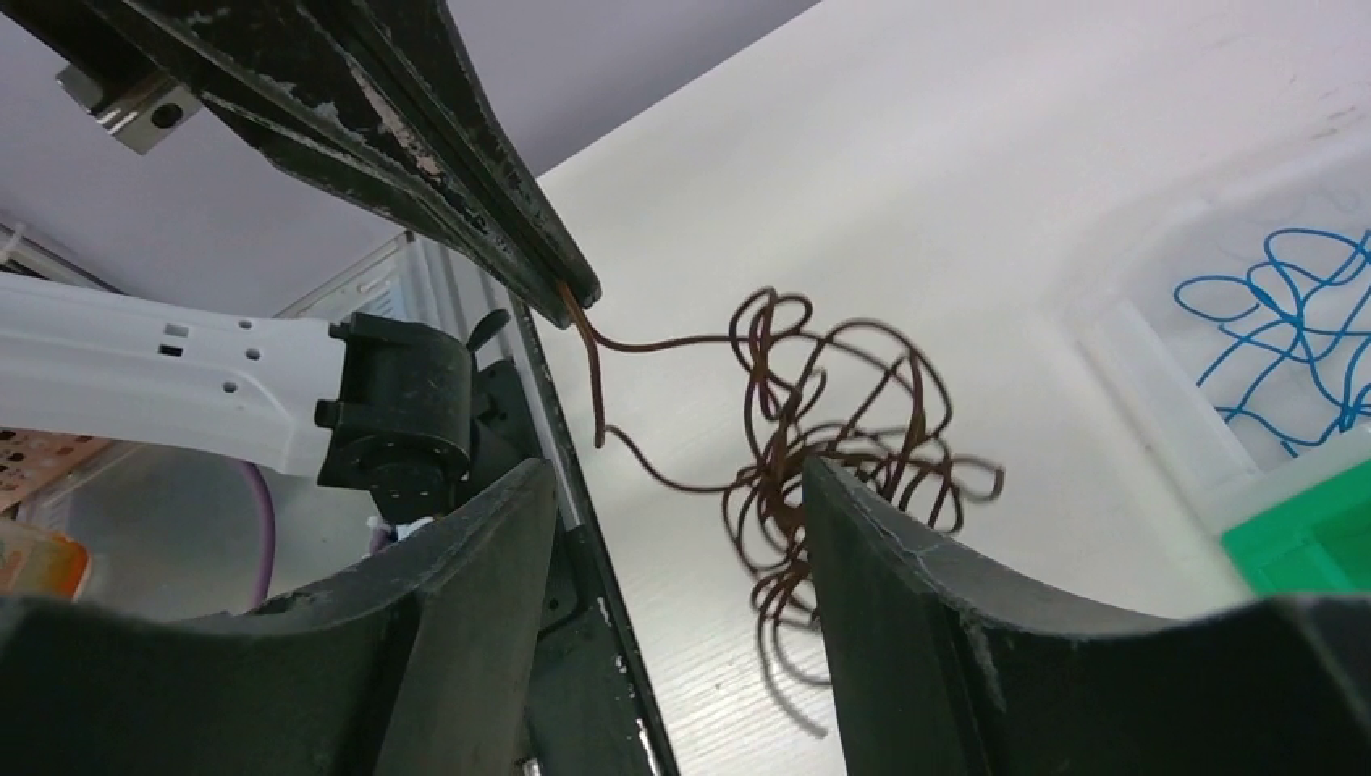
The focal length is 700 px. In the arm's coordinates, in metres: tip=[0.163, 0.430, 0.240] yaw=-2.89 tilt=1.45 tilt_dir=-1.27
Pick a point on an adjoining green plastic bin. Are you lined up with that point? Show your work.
Adjoining green plastic bin: at (1297, 548)
Spot straight below the gripper: (855, 662)
Error right in the image: about 0.168 m
Error up in the image: about 0.019 m
Image right, in the arm's axes = (cos(yaw), sin(yaw)) = (cos(-2.89), sin(-2.89)) = (-0.969, -0.249)
Image up, in the arm's axes = (-sin(yaw), cos(yaw)) = (0.249, -0.969)
Move = error right * image right + error up * image up = 0.168 * (-0.969, -0.249) + 0.019 * (0.249, -0.969) = (-0.158, -0.060) m
New position = tip + move = (0.163, 0.430) + (-0.158, -0.060) = (0.005, 0.370) m
Length of the move = sqrt((-0.158)^2 + (-0.060)^2) = 0.169 m
Lined up (within 0.02 m)? 0.169 >= 0.02, so no
